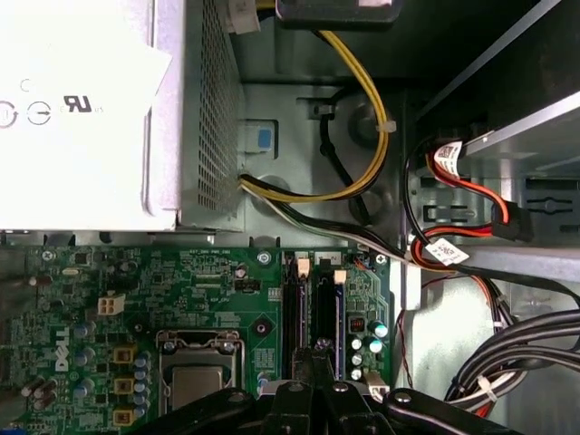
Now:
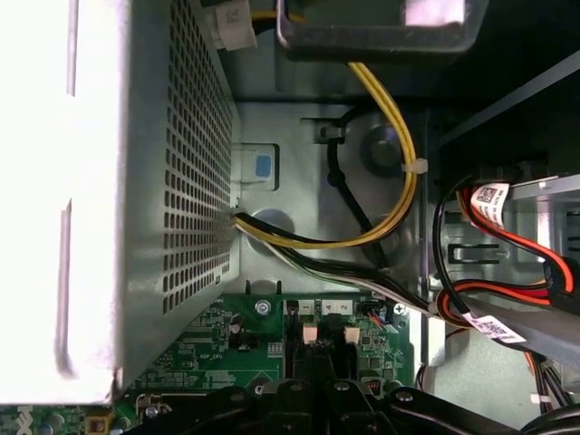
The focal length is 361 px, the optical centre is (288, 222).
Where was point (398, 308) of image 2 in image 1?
[380, 258]
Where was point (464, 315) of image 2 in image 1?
[427, 248]
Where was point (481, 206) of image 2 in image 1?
[441, 161]
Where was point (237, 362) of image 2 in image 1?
[242, 304]
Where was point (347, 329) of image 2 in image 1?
[336, 272]
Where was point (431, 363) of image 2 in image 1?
[409, 307]
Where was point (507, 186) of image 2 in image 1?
[460, 143]
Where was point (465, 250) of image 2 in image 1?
[438, 210]
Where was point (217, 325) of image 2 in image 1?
[224, 273]
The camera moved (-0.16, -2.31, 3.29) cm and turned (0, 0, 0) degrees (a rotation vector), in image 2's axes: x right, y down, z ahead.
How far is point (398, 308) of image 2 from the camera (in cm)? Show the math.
Match in image 1: (380, 258)
Lens distortion: small
Corrected for the turn = (380, 258) rotated by (0, 0, 0) degrees = (380, 258)
Parallax in y = 258 - 308 = -50 px
Pixels from centre = 258 - 222 = 36 px
Depth = (focal length * move down - pixels from centre * move ahead) / parallax = (361 * (-2.31) - 36 * 3.29) / (-50) = (-833.91 - 118.44) / (-50) = -952.35 / (-50) = 19.0 cm
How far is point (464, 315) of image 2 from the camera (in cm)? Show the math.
Match in image 1: (427, 248)
Lens distortion: small
Corrected for the turn = (427, 248) rotated by (0, 0, 0) degrees = (427, 248)
Parallax in y = 248 - 315 = -67 px
Pixels from centre = 248 - 222 = 26 px
Depth = (focal length * move down - pixels from centre * move ahead) / parallax = (361 * (-2.31) - 26 * 3.29) / (-67) = (-833.91 - 85.54) / (-67) = -919.45 / (-67) = 13.7 cm
